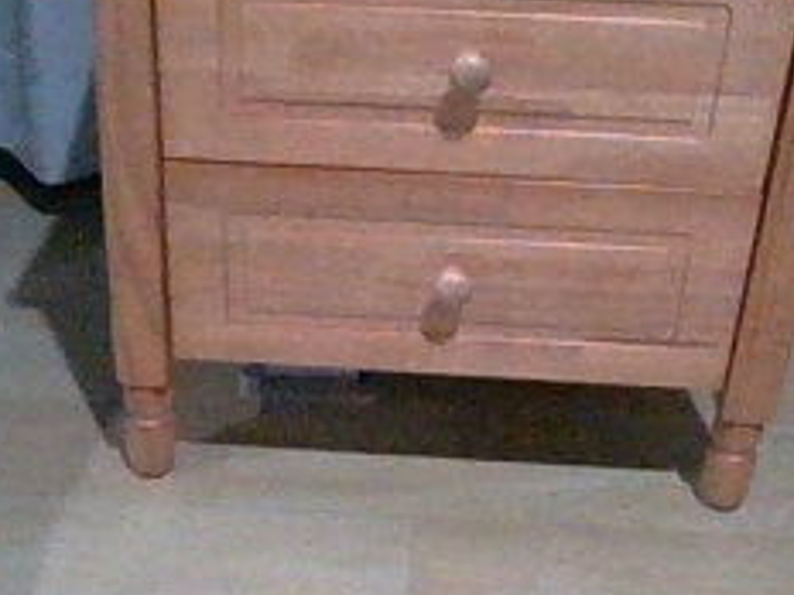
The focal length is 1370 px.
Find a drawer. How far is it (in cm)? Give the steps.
Position in the image: (313, 46)
Opposite edges: (160, 42), (786, 72)
Size in the image = √((786 - 160)² + (72 - 42)²) = 627 px
Physical size ≈ 36.3 cm
Depth = focal length · physical size / size in the image = 1370 · 36.3 / 627 = 79.3 cm
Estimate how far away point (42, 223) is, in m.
1.326
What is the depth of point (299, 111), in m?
0.813
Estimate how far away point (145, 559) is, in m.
0.901
